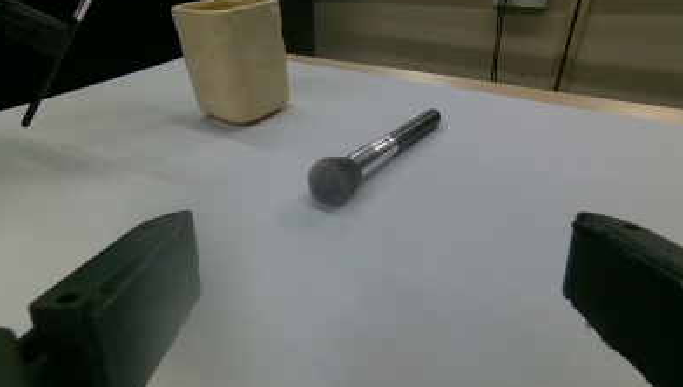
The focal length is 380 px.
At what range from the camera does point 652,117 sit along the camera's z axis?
1.254 ft

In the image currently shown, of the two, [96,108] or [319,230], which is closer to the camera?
[319,230]

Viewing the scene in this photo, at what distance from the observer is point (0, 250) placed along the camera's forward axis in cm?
24.8

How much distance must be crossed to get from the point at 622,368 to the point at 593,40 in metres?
1.400

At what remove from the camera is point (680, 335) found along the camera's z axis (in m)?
0.060

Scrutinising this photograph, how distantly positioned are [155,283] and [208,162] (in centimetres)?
27.6

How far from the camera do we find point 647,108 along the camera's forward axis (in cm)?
40.2

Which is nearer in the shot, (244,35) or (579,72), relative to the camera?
(244,35)

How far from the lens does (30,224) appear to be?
270mm

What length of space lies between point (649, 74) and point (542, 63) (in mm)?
311

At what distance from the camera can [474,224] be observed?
0.240 metres

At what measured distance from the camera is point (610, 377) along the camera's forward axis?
0.153 meters

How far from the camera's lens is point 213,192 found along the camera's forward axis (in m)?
0.290

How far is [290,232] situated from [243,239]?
0.030 metres

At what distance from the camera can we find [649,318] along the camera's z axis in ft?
0.215

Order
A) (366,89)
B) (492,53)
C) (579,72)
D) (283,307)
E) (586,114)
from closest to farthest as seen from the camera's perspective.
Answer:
(283,307) < (586,114) < (366,89) < (579,72) < (492,53)

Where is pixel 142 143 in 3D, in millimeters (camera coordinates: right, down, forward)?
(-194, -48, 370)

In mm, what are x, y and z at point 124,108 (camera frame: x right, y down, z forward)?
(-258, -101, 453)

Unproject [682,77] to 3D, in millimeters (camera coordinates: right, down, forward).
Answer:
(1047, -356, 1148)

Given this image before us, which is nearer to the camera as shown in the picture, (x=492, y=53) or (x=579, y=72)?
(x=579, y=72)

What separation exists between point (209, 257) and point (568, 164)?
0.887 ft

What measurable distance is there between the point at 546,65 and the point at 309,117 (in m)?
1.256

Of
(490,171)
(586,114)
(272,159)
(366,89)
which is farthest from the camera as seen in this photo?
(366,89)
